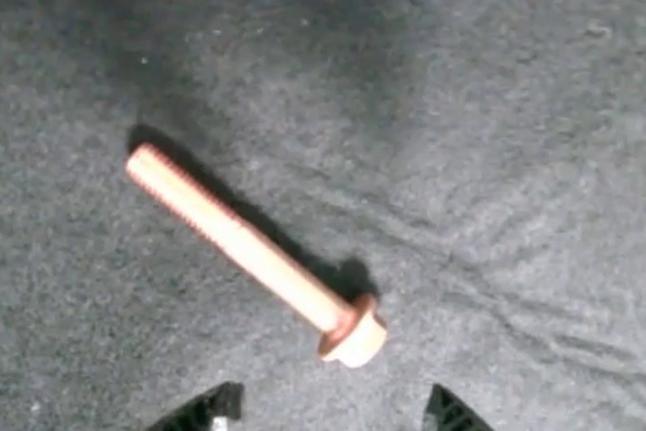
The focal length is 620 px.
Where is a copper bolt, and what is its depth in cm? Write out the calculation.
Position in the image: (253, 253)
Endpoints: (152, 144), (375, 354)
Size in the image = sqrt((375 - 152)^2 + (354 - 144)^2) = 306 px
Actual size ≈ 7.9 cm
Depth = focal length * actual size / size in the image = 620 * 7.9 / 306 = 16.0 cm
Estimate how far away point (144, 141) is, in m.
0.152
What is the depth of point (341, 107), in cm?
14.6
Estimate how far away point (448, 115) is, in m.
0.146
